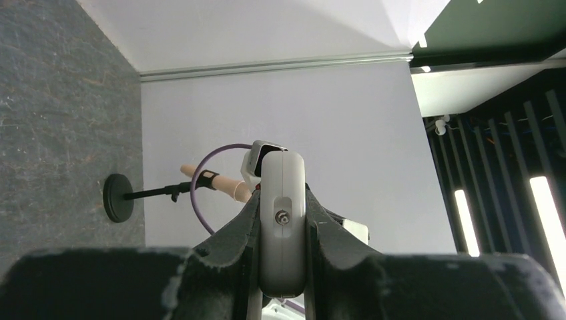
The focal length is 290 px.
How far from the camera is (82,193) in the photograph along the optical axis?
0.548m

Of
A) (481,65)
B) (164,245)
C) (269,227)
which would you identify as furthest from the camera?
(481,65)

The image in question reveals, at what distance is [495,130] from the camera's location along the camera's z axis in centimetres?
203.2

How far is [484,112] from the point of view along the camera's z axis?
84.89 inches

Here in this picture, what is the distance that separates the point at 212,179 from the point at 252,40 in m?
0.452

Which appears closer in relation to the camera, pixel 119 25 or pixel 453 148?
pixel 119 25

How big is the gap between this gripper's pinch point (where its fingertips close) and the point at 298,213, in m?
0.047

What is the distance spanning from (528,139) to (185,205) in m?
2.166

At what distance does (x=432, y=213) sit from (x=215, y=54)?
33.83 inches

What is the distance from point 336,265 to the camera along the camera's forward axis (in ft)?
0.204

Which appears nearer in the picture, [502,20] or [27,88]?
[27,88]

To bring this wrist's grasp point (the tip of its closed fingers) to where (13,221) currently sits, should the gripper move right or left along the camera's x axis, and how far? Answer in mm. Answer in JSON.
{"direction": "left", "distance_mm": 376}

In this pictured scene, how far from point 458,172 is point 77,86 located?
8.746 feet

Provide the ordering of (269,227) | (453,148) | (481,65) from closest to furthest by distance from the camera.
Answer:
(269,227) → (481,65) → (453,148)

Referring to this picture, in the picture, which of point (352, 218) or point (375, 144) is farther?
point (375, 144)

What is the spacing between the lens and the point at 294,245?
0.100m

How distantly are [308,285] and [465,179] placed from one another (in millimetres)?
2752

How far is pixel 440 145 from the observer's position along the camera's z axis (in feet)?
8.645

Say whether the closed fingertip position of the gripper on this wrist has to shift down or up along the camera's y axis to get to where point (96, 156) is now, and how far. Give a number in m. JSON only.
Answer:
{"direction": "up", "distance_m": 0.028}

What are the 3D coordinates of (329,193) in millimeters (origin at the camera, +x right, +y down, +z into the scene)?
(133, 107, 917)

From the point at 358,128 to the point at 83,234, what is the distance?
803 millimetres

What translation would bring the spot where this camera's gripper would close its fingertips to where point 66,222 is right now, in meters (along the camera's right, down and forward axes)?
(-0.382, 0.089, 0.345)

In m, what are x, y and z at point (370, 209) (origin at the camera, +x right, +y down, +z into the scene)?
(0.265, 0.156, 0.914)

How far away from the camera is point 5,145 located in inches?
15.57

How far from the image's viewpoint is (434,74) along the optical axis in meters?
1.570

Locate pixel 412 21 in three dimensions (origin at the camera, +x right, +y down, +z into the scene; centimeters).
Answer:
(38.1, -42.4, 87.2)

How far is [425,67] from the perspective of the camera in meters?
1.539
